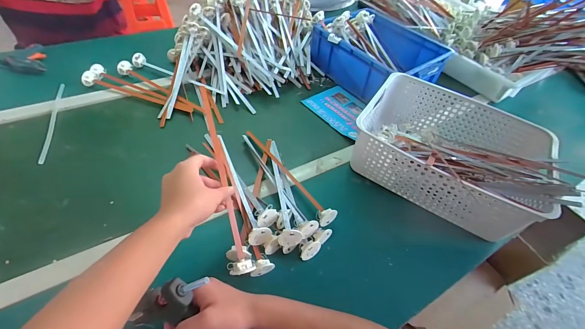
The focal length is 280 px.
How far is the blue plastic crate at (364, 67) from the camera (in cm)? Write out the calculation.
Endpoints: (318, 25), (436, 83)
Physical size ≈ 38.7 cm
Size in the image = sqrt((436 - 318)^2 + (83 - 25)^2) = 131 px
Distance = focal length * physical size / size in the image = 280 * 38.7 / 131 = 82.7 cm
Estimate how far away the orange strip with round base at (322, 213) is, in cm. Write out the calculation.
Endpoints: (248, 131), (325, 226)
Physical size ≈ 25.3 cm
Size in the image = sqrt((325 - 248)^2 + (226 - 131)^2) = 122 px
Distance = focal length * physical size / size in the image = 280 * 25.3 / 122 = 58.1 cm
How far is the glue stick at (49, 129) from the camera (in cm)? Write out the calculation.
Endpoints: (62, 83), (40, 164)
Physical size ≈ 18.9 cm
Size in the image = sqrt((62 - 40)^2 + (164 - 83)^2) = 84 px
Distance = focal length * physical size / size in the image = 280 * 18.9 / 84 = 63.0 cm
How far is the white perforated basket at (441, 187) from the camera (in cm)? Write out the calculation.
Endpoints: (357, 117), (560, 206)
Physical size ≈ 45.8 cm
Size in the image = sqrt((560 - 357)^2 + (206 - 117)^2) = 222 px
Distance = focal length * physical size / size in the image = 280 * 45.8 / 222 = 57.8 cm
